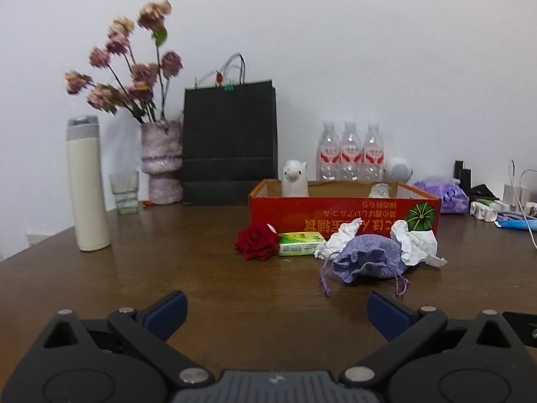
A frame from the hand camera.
1. I'm curious, is the dark red fabric rose at <258, 242> narrower than 80 millimetres?
Yes.
2. On the screen, to get to the white plush alpaca at <294, 178>, which vertical direction does the dark red fabric rose at <258, 242> need to take?
up
